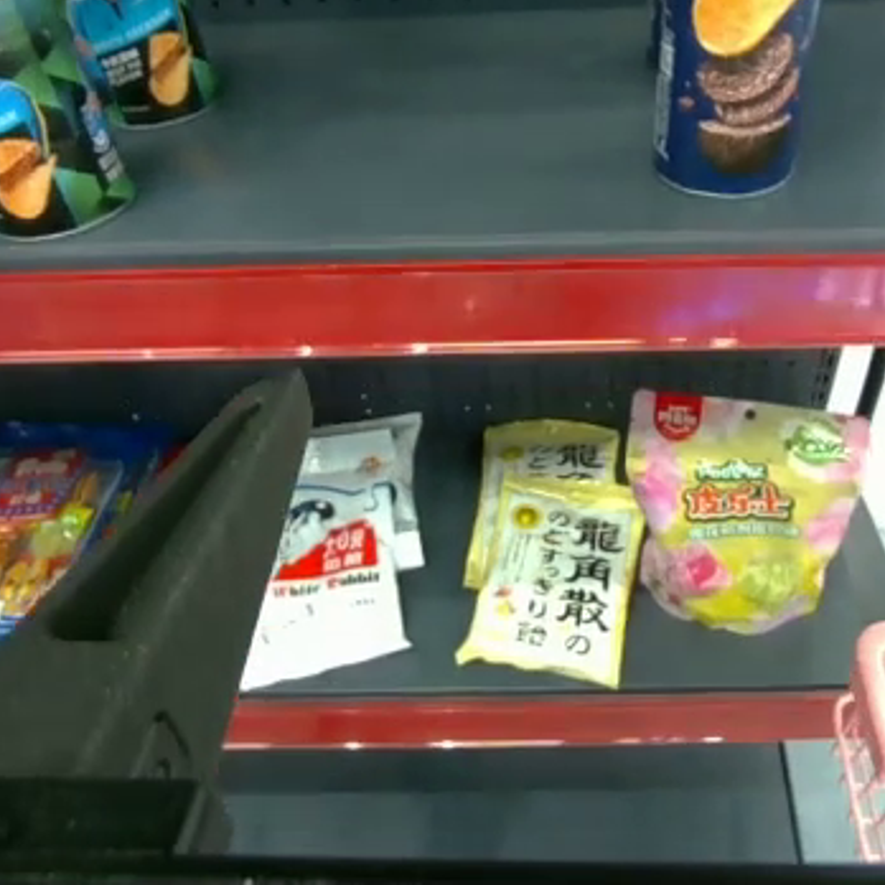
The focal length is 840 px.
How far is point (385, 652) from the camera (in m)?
0.685
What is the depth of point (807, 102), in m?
0.459
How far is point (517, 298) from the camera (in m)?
0.371
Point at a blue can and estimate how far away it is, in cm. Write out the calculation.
Pixel: (731, 72)
Opposite edges: (658, 82), (800, 84)
Size in the image = sqrt((800 - 658)^2 + (84 - 82)^2) = 142 px
True size: about 6.1 cm
Depth = focal length * true size / size in the image = 840 * 6.1 / 142 = 36.1 cm
